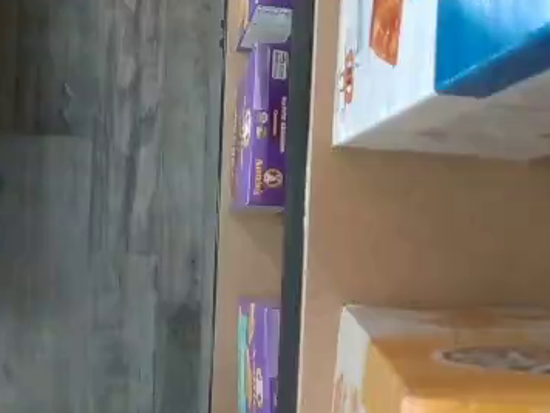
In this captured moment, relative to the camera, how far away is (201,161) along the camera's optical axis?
3.460 ft

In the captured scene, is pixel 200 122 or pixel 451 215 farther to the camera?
pixel 200 122

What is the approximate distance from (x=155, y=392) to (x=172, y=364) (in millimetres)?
35

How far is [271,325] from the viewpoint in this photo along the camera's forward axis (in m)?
0.78

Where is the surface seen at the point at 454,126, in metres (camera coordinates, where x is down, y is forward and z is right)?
(-0.022, 0.254, 0.050)

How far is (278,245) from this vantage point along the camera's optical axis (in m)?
0.99

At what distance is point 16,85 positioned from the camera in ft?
3.40

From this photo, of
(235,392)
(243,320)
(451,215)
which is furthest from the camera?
(235,392)

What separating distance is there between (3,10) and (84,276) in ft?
0.99

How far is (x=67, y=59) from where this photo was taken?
1.04 metres

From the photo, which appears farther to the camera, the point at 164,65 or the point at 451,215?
the point at 164,65

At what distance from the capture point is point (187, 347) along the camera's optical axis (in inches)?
41.23

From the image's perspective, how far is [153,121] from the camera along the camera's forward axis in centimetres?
105.1

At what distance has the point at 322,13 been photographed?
33.9cm

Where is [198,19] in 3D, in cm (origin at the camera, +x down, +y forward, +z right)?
(-21.1, 106.0, -8.6)

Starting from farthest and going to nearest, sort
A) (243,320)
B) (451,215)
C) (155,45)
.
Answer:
(155,45) → (243,320) → (451,215)

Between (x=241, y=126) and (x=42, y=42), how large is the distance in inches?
12.25

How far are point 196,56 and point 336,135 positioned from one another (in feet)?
2.46

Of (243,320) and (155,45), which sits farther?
(155,45)

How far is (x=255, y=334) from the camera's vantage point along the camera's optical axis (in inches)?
33.03

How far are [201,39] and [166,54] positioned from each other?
4.4 cm

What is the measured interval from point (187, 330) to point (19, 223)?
215mm

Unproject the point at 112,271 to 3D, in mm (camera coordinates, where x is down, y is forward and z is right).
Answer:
(71, 1041, -178)
